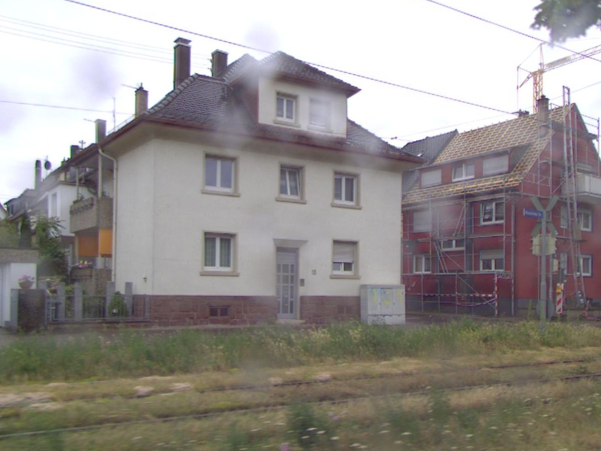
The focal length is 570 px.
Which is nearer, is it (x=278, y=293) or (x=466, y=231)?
(x=278, y=293)

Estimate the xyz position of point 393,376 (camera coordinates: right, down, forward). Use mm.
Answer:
(1522, 2357, 9119)

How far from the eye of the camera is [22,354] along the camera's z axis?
30.3 ft

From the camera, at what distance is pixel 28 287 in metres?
18.2

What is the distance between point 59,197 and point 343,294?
15.2m

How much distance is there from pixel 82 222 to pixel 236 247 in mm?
7211

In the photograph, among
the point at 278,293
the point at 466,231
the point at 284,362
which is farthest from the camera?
the point at 466,231

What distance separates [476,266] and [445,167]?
674cm

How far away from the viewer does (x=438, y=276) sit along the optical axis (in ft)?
117

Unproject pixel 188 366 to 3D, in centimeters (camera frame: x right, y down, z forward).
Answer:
(-204, 247, 1023)

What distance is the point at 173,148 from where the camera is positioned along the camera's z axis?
2023 centimetres

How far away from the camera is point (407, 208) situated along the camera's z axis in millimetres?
38279

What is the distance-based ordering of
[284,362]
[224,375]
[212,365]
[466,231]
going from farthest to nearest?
1. [466,231]
2. [284,362]
3. [212,365]
4. [224,375]

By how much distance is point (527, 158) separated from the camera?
108 feet

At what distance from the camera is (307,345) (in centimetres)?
1204

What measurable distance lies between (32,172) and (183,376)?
54.5 meters

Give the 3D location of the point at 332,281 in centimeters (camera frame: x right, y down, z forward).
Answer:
(129, 219, 2311)

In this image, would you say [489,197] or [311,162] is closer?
[311,162]

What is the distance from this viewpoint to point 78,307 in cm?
2037

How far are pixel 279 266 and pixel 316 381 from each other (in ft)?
45.0

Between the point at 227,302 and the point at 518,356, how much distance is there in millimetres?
11250

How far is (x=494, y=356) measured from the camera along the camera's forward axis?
1233 centimetres
